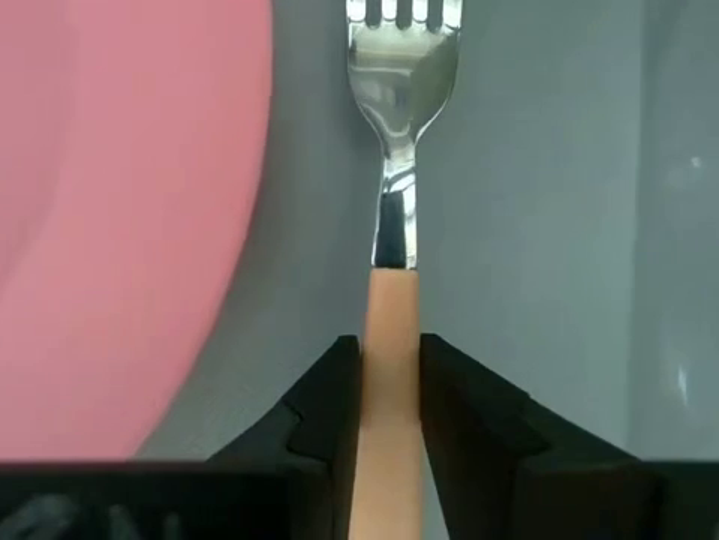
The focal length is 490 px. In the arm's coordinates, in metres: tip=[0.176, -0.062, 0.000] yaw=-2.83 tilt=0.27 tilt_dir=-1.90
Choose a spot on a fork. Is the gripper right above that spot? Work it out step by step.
Fork: pixel (390, 225)
Going straight down, the gripper lands at: (392, 351)
Gap right in the picture ≈ -0.002 m
Gap up in the picture ≈ 0.028 m
Picture right, in the arm's axes = (cos(yaw), sin(yaw)) = (cos(-2.83), sin(-2.83)) = (-0.952, -0.307)
Picture up, in the arm's axes = (-sin(yaw), cos(yaw)) = (0.307, -0.952)
Move = gap right × picture right + gap up × picture up = -0.002 × (-0.952, -0.307) + 0.028 × (0.307, -0.952) = (0.010, -0.026) m
Goal = tip + move = (0.176, -0.062) + (0.010, -0.026) = (0.186, -0.088) m
Length of the move = √(0.010² + (-0.026)²) = 0.028 m
Lined up (within 0.02 m)? 0.028 ≥ 0.02, so no
